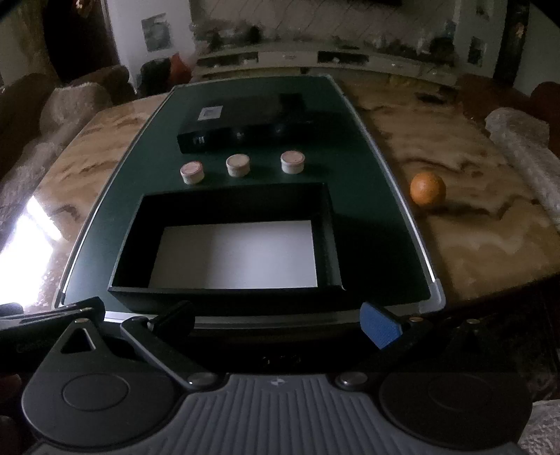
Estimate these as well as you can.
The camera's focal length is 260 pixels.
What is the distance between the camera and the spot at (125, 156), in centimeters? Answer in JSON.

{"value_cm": 51.7}

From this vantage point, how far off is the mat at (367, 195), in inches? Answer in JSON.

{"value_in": 16.0}

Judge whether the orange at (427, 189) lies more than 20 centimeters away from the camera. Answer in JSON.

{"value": true}

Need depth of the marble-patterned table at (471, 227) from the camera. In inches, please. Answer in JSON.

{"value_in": 14.8}

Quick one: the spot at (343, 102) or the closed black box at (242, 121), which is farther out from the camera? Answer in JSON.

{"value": "spot at (343, 102)"}

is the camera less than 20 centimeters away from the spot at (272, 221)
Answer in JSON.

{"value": false}

